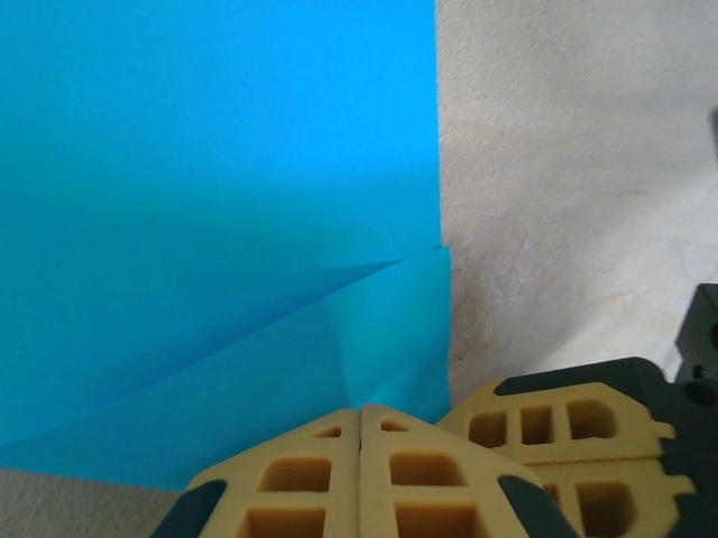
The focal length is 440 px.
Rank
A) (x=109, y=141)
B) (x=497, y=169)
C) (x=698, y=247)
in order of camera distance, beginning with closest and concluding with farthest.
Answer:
1. (x=109, y=141)
2. (x=497, y=169)
3. (x=698, y=247)

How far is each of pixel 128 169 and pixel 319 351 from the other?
1.90 inches

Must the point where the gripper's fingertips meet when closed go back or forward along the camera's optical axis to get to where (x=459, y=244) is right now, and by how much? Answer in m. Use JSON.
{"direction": "forward", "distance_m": 0.021}

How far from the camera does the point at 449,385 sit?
127 mm

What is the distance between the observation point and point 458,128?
10.5cm

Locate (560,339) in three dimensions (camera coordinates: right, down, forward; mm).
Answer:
(77, 27, 163)

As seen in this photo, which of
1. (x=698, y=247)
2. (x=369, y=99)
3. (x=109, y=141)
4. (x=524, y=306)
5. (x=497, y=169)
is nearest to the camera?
(x=109, y=141)

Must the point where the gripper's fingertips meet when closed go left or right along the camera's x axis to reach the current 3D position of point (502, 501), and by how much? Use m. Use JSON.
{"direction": "right", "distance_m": 0.019}

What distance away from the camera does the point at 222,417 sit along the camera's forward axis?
0.252ft

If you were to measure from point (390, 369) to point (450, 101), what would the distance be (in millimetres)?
65

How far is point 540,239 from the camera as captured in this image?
0.14 metres

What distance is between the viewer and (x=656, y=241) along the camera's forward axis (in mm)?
202

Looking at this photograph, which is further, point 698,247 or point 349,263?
point 698,247

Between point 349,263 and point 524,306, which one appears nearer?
point 349,263

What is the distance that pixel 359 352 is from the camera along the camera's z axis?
0.10m

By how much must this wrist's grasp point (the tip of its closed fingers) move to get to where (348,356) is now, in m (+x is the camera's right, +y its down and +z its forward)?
(-0.002, -0.015, 0.000)

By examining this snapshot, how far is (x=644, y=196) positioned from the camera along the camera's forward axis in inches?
7.18

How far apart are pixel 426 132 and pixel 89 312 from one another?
7.5cm

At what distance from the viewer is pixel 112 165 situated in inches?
2.41

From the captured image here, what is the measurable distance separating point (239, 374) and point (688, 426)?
9.1cm

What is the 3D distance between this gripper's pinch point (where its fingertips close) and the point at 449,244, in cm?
5.0

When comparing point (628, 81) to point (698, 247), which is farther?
point (698, 247)

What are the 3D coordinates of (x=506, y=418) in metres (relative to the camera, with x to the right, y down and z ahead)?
(0.038, 0.038, 0.109)

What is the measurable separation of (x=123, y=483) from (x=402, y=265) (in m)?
0.07

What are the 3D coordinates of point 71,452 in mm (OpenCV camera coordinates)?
(-43, 28, 66)

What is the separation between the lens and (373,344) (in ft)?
0.33

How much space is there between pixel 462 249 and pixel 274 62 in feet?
0.22
